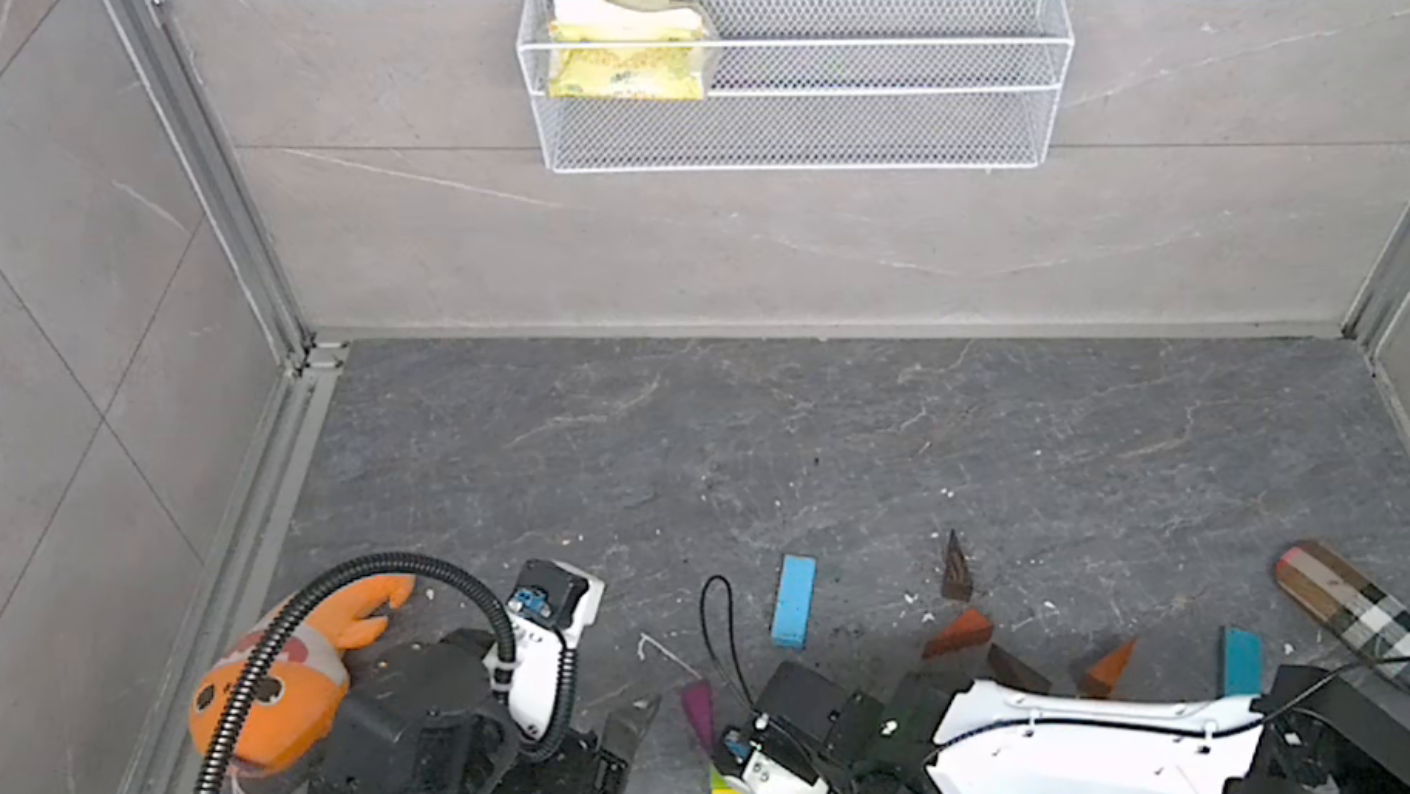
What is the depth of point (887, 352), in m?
1.22
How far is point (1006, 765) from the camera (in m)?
0.58
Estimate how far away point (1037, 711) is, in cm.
58.5
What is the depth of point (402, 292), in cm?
122.8
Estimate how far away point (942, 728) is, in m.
0.63
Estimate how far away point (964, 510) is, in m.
1.09
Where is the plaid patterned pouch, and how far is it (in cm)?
(1378, 631), 96.8 cm
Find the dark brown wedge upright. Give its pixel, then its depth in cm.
(958, 583), 100.4 cm
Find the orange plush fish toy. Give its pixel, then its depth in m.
(309, 675), 0.884 m
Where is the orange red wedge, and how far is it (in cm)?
(973, 629), 97.1 cm
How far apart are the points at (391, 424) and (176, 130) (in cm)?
33.5
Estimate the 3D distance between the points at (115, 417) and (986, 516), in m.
0.78
